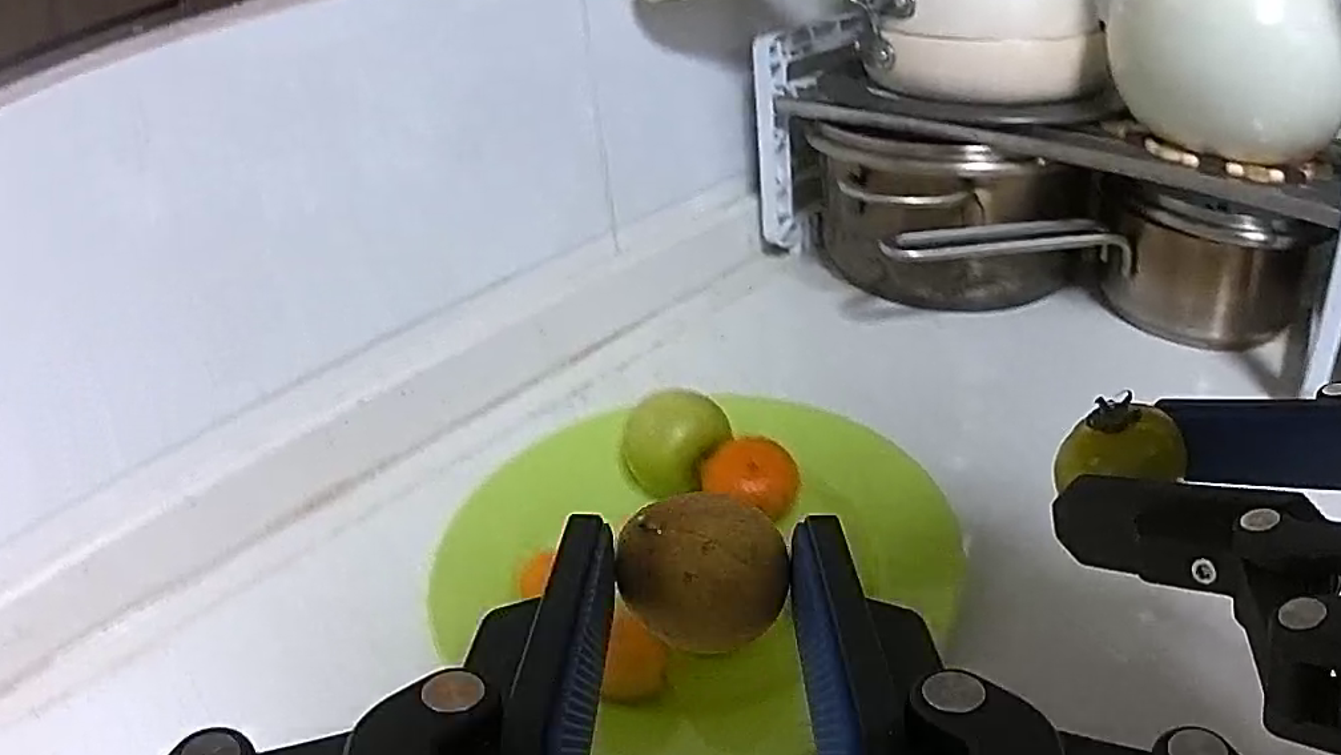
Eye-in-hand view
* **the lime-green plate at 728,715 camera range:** 26.9 centimeters.
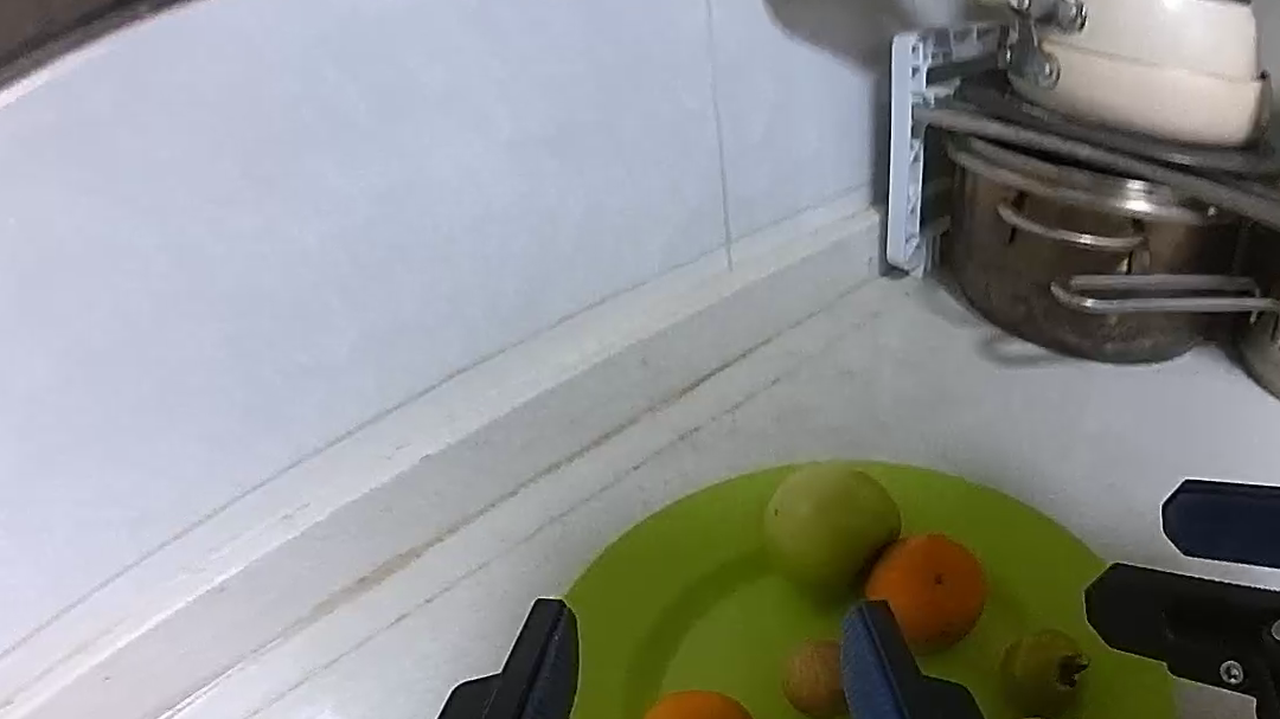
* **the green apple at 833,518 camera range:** 24.9 centimeters.
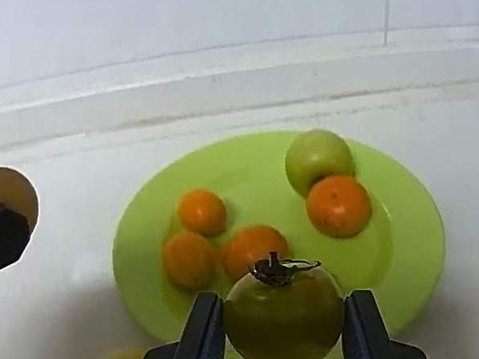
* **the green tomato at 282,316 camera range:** 11.0 centimeters.
